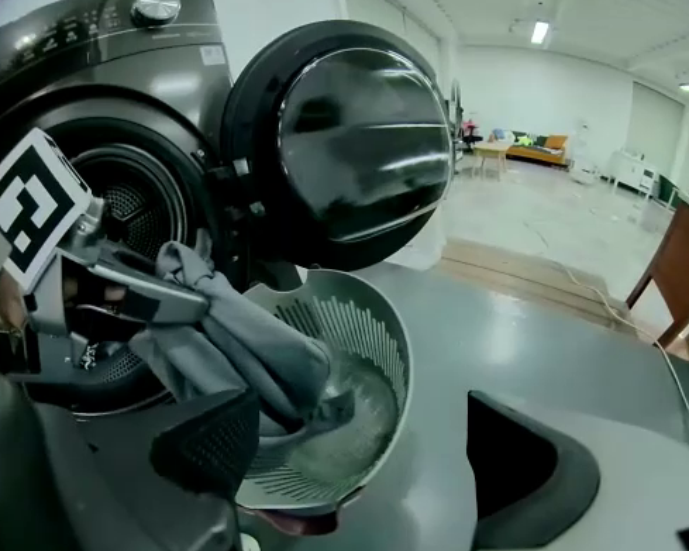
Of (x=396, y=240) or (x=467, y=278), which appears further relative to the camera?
(x=467, y=278)

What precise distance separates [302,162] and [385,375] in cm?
43.9

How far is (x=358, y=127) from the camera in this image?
11.15 inches

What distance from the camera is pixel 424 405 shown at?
1.298 feet

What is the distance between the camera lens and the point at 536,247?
47.23 inches

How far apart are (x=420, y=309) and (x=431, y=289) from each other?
102 mm

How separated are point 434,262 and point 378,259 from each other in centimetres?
55.1

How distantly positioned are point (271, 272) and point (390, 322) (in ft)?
0.96

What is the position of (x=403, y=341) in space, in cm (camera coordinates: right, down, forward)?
(7.1, 8.0, 24.1)

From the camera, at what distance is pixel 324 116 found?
26.0cm

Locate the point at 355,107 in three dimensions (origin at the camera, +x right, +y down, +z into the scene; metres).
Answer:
(0.013, -0.248, 0.271)

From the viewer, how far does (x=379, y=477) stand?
0.973 feet

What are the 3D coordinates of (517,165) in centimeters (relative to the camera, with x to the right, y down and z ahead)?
(343.0, -230.4, 325.8)

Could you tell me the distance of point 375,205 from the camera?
0.34 metres

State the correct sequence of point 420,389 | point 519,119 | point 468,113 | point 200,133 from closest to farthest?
point 200,133, point 420,389, point 519,119, point 468,113

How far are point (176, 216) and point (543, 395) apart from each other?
80.9cm

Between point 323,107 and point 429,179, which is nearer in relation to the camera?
point 323,107

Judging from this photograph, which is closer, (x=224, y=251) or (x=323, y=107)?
(x=323, y=107)

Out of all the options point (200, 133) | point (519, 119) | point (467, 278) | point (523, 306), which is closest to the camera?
point (200, 133)

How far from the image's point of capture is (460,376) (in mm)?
425

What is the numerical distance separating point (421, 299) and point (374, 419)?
398 millimetres

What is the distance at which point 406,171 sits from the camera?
33.8cm

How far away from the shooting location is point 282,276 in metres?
0.48
